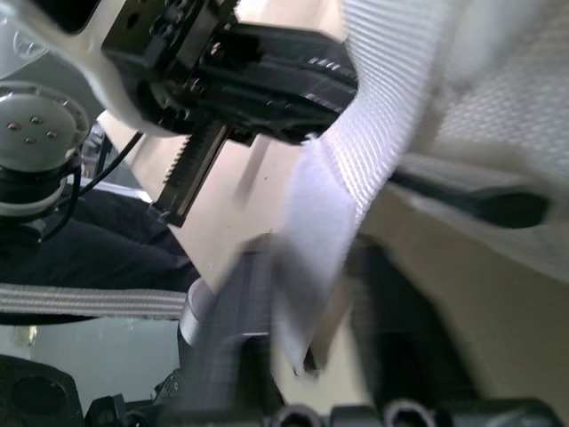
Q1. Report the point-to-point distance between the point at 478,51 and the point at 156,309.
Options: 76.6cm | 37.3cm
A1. 76.6cm

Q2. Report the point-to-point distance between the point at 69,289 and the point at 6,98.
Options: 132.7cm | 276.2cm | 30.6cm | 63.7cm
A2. 63.7cm

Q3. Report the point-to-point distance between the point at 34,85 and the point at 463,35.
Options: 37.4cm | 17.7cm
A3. 17.7cm

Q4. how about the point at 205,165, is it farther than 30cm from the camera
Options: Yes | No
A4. No

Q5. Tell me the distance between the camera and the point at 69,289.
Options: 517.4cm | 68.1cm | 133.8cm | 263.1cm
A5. 68.1cm

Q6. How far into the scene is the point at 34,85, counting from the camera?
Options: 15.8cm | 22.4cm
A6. 15.8cm

